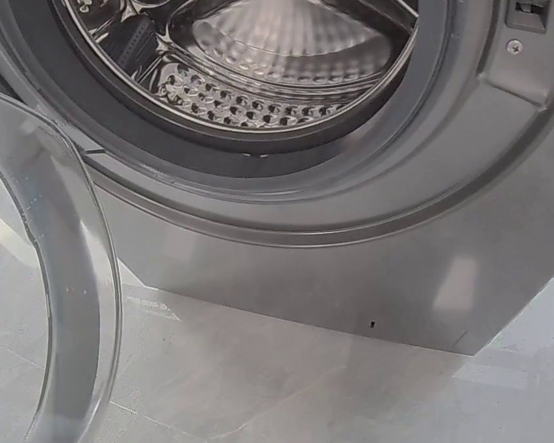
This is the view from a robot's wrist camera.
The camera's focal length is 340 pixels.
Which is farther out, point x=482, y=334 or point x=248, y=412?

Point x=248, y=412.

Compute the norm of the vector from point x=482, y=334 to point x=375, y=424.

19.6 cm.

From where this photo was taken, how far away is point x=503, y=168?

21.4 cm.

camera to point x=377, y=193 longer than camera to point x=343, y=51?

No.

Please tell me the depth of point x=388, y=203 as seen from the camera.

27.8 cm.

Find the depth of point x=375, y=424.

43.4 cm.

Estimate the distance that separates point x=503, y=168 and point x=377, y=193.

9.4 cm.

